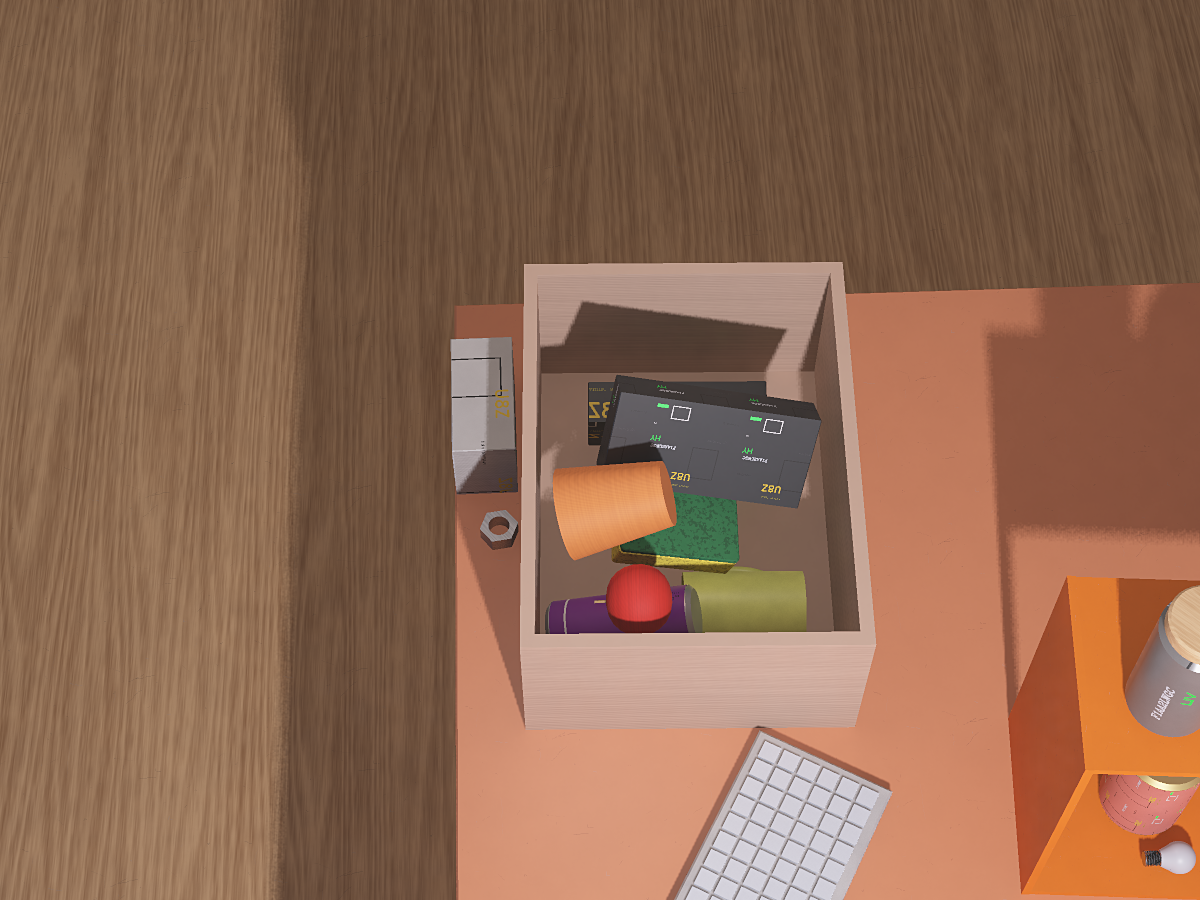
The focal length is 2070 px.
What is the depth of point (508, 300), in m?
2.98
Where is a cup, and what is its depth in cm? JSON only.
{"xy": [611, 504], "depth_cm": 177.9}
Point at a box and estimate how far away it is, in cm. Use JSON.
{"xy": [713, 439], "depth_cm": 183.8}
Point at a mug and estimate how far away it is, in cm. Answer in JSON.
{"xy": [750, 600], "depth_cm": 186.7}
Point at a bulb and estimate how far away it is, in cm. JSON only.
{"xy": [1171, 857], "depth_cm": 178.8}
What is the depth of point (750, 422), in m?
1.83
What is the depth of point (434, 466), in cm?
283.2
